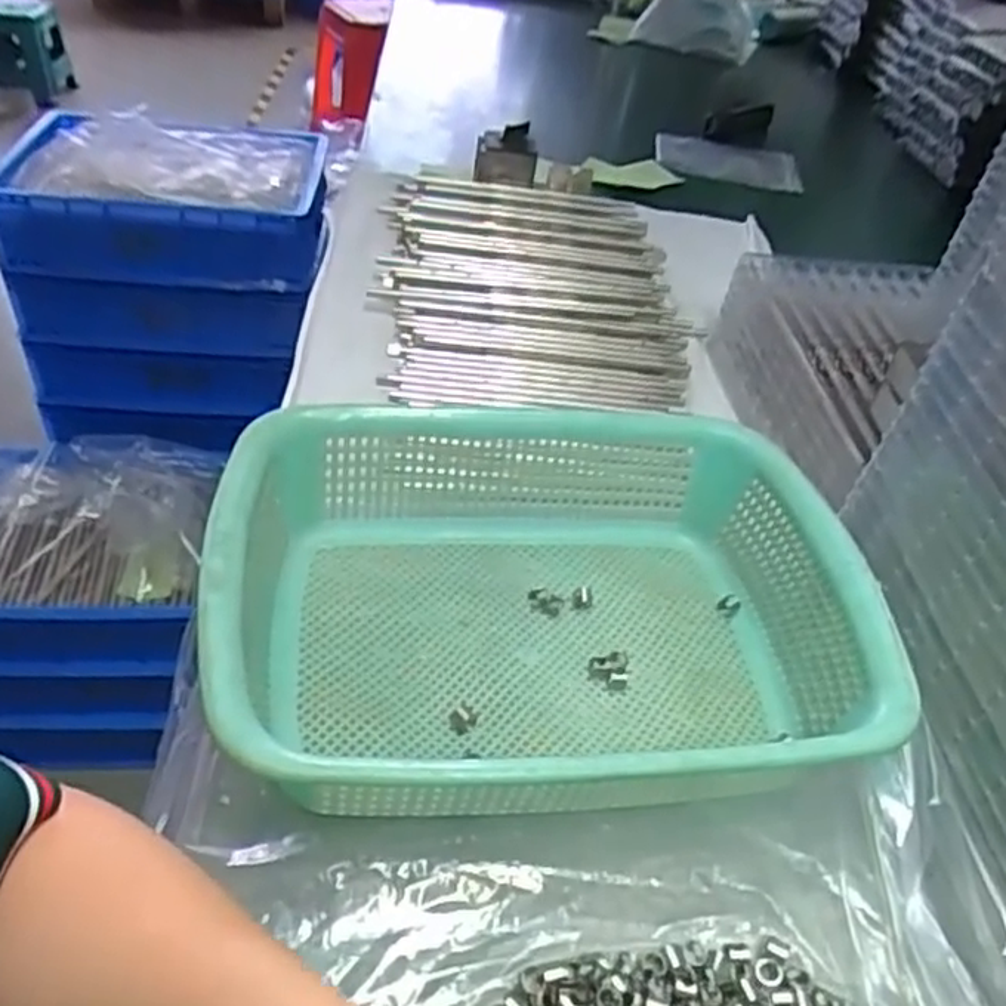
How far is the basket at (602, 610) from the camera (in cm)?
43.3
